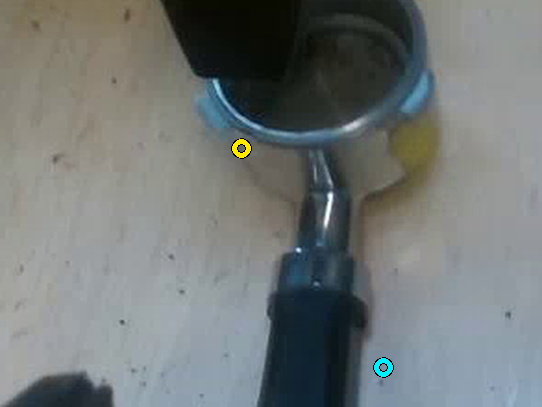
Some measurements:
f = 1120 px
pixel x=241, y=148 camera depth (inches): 11.9
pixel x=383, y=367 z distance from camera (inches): 11.7
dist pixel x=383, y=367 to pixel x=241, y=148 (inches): 2.7
